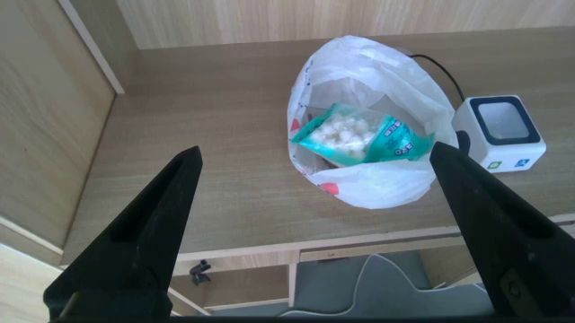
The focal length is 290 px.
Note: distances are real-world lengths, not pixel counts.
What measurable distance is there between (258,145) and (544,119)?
1.734ft

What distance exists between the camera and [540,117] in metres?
0.546

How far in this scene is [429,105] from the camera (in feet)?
1.608

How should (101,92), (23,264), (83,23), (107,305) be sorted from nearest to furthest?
(107,305), (23,264), (83,23), (101,92)

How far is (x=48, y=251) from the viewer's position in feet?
1.246

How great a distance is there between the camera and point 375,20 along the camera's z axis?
2.077 ft

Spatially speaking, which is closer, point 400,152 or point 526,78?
point 400,152

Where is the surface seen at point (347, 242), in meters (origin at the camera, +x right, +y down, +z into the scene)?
(0.083, 0.102, 0.414)

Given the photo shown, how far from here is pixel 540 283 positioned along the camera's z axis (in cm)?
7.1

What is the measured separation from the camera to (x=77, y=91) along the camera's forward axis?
45.2cm

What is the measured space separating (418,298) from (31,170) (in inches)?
43.70

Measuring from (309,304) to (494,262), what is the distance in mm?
1022

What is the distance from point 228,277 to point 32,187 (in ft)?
2.172

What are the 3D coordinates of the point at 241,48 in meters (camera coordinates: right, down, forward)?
(-0.101, -0.263, 0.635)

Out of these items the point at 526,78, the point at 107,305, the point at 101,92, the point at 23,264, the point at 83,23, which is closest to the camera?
the point at 107,305

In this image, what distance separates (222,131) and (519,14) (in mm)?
718

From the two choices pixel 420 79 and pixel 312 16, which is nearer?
pixel 420 79

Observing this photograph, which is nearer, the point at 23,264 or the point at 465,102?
the point at 23,264

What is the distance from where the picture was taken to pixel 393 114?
1.747 feet

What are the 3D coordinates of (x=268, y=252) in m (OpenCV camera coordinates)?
(-0.027, 0.115, 0.412)

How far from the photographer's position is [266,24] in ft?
2.024

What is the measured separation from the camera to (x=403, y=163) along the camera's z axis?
377 mm

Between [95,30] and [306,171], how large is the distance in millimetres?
421
